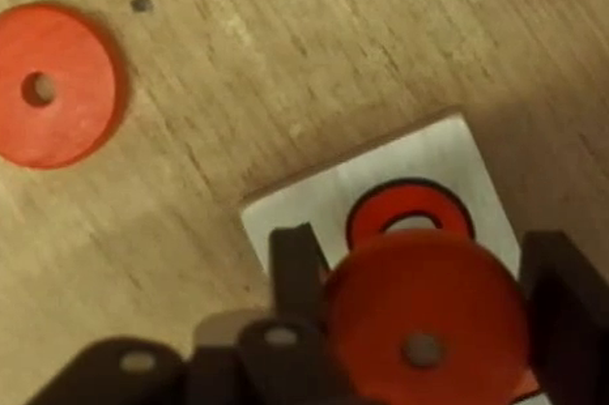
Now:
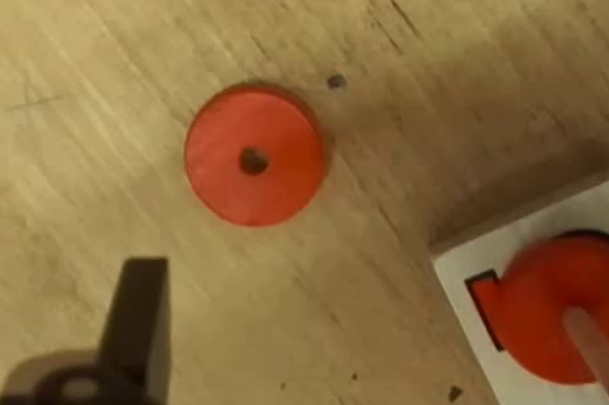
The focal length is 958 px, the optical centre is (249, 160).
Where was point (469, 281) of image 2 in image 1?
[277, 234]
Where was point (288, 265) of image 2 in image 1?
[84, 219]
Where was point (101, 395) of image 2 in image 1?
on the gripper
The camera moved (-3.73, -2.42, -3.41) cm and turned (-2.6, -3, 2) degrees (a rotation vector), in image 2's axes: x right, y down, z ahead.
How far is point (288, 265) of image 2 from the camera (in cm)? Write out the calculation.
Match in image 1: (84, 219)
Lens distortion: small
Without the rotation = (84, 219) rotated by (2.6, 3, -2) degrees = (137, 180)
Parallax in x = 137 − 288 = -151 px
Pixels from centre = 137 − 249 = -112 px
Depth = (focal length × move right − pixels from centre × move ahead) ÷ parallax = (958 × (-3.73) − (-112) × (-3.41)) ÷ (-151) = (-3573.34 − 381.92) ÷ (-151) = -3955.26 ÷ (-151) = 26.2 cm
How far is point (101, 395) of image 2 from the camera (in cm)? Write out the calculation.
Match in image 1: it moves with the camera, so can't triangulate
Depth by eye ≈ 11.3 cm
